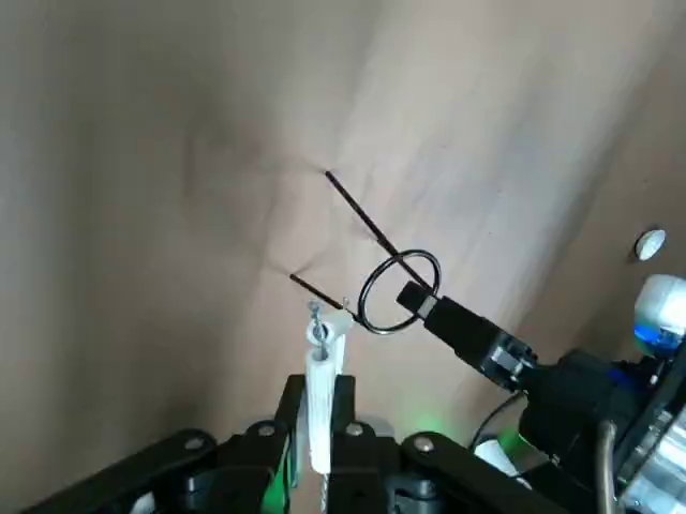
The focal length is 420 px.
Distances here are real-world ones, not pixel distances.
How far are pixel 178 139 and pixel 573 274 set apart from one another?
2.303 ft

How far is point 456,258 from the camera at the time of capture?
0.557 metres

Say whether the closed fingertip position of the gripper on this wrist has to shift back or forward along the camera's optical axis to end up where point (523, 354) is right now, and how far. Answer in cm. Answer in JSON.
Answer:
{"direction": "forward", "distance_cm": 9.9}

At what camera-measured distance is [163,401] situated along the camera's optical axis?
435mm

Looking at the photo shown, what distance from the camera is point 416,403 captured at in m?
0.700

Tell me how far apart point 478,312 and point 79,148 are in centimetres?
55.9

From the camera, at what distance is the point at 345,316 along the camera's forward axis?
0.174 metres

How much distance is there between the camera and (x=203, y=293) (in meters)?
0.394

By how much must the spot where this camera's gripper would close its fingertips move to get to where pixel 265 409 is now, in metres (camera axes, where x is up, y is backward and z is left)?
(-0.133, -0.364, 0.092)

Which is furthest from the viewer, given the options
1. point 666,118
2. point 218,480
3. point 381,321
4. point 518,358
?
point 666,118

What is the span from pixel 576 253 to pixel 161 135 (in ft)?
2.220

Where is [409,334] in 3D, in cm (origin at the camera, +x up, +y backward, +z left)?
(-10.2, -59.3, -9.3)

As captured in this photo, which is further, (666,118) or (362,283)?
(666,118)

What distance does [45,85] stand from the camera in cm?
26.3

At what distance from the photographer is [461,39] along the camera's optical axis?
39.4cm

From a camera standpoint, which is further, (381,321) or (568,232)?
(568,232)

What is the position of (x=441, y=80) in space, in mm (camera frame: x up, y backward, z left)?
(179, -406, -94)

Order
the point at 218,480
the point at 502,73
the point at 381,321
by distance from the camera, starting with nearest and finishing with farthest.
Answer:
the point at 218,480
the point at 502,73
the point at 381,321

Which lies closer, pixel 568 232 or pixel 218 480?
pixel 218 480

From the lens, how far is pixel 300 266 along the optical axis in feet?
1.428

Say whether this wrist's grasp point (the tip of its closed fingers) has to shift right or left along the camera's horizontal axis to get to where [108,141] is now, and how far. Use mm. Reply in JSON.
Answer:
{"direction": "left", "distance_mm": 161}

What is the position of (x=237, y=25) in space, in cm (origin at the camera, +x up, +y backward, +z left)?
(17.2, -29.8, 7.8)

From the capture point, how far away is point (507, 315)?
704 millimetres

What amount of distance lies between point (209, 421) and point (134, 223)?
265 millimetres

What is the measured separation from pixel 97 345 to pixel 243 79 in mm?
262

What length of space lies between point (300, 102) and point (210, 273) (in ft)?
0.572

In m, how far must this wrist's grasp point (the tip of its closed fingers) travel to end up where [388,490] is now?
0.073
